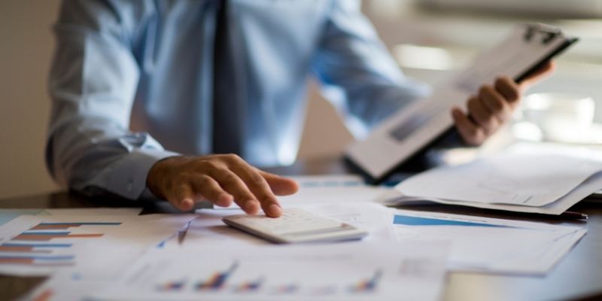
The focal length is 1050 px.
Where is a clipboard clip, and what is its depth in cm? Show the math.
Position in the image: (542, 31)
Opposite edges: (524, 31), (561, 33)
Span in pixels = √((561 − 524)² + (33 − 31)²) = 37 px
Actual span ≈ 5.2 cm
Distance from the camera = focal length × actual span ÷ span in pixels = 1050 × 5.2 ÷ 37 = 147.6 cm
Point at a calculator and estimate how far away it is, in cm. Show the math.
Position in the image: (296, 226)
Opposite edges: (223, 222), (366, 232)
Span in pixels = √((366 − 223)² + (232 − 222)²) = 143 px
Actual span ≈ 14.4 cm
Distance from the camera = focal length × actual span ÷ span in pixels = 1050 × 14.4 ÷ 143 = 105.7 cm
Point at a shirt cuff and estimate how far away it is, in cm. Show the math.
Position in the image: (136, 173)
Opposite edges: (117, 193), (157, 150)
Span in pixels = √((157 − 117)² + (193 − 150)²) = 59 px
Actual span ≈ 7.1 cm
Distance from the camera = focal length × actual span ÷ span in pixels = 1050 × 7.1 ÷ 59 = 126.4 cm
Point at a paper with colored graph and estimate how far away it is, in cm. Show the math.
Position in the image: (491, 241)
Opposite edges: (396, 228), (567, 250)
Span in pixels = √((567 − 396)² + (250 − 228)²) = 172 px
Actual span ≈ 17.5 cm
Distance from the camera = focal length × actual span ÷ span in pixels = 1050 × 17.5 ÷ 172 = 106.8 cm
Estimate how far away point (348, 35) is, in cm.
206.9
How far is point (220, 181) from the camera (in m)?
1.150
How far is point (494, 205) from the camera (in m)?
1.204
